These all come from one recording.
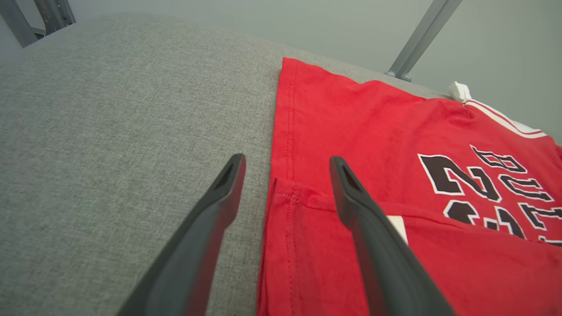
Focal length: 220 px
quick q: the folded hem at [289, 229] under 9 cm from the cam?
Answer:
nope
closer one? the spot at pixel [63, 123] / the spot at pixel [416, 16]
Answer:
the spot at pixel [63, 123]
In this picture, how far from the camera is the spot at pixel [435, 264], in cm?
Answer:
13 cm, roughly.
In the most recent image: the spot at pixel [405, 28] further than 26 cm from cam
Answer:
yep
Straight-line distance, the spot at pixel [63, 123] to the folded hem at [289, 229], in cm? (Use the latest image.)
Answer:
Just about 17 cm.
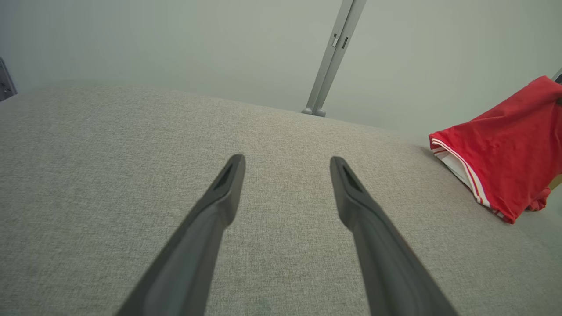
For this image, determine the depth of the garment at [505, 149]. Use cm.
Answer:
That's 36 cm.
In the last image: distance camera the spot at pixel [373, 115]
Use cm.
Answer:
Roughly 88 cm from the viewpoint.
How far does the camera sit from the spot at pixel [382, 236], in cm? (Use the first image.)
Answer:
7 cm, roughly.
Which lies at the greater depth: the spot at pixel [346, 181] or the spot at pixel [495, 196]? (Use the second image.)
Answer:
The spot at pixel [495, 196], it's more distant.
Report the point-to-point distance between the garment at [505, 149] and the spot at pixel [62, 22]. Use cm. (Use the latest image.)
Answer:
Best guess: 104 cm.
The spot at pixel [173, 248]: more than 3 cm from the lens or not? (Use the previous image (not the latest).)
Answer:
yep
